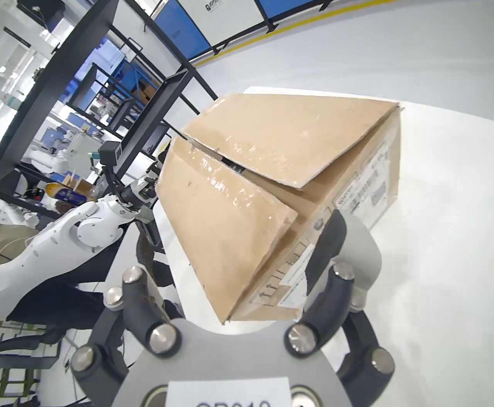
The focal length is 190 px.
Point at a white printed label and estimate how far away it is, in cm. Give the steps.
Location: (257, 392)
Edge pixels: (167, 392), (290, 392)
Size in pixels = 290 - 167 = 123 px
Physical size ≈ 3.5 cm
Depth = focal length × physical size / size in pixels = 190 × 3.5 / 123 = 5.4 cm
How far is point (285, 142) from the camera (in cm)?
19.0
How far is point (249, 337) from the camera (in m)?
0.061
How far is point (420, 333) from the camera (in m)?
0.187
